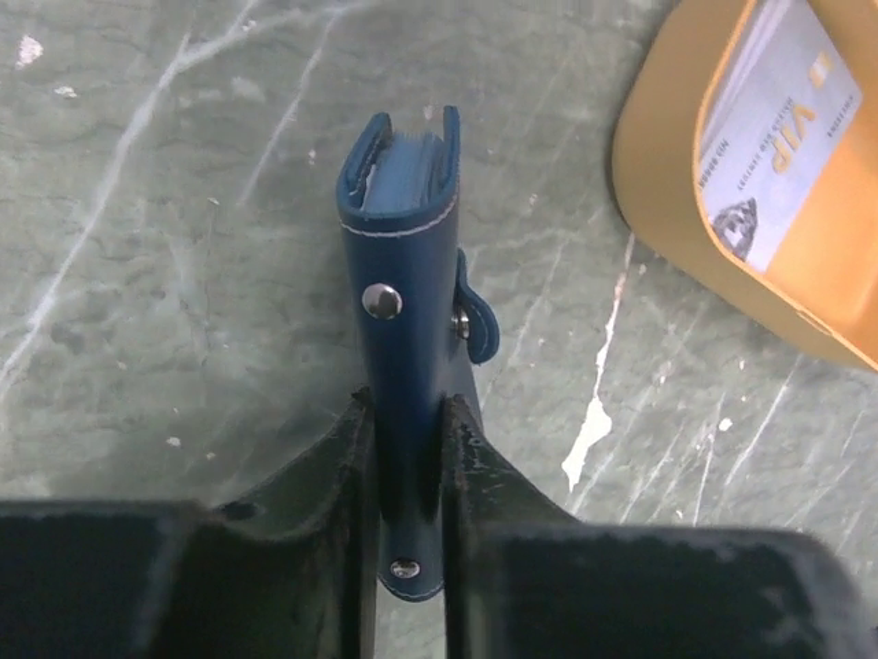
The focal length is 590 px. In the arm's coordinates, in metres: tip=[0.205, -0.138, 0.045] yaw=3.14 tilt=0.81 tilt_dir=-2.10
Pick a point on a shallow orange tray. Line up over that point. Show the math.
Shallow orange tray: at (858, 294)
Going straight down, the gripper lands at: (360, 362)
Error right in the picture ≈ 0.253 m
Error up in the picture ≈ 0.008 m
Picture right, in the arm's axes = (cos(yaw), sin(yaw)) = (cos(3.14), sin(3.14)) = (-1.000, 0.002)
Picture up, in the arm's axes = (-sin(yaw), cos(yaw)) = (-0.002, -1.000)
Move = error right · picture right + error up · picture up = 0.253 · (-1.000, 0.002) + 0.008 · (-0.002, -1.000) = (-0.253, -0.007) m
New position = tip + move = (0.205, -0.138) + (-0.253, -0.007) = (-0.048, -0.145) m
Distance to move = √((-0.253)² + (-0.007)²) = 0.253 m
Lined up before the move (within 0.02 m)? 0.253 ≥ 0.02, so no
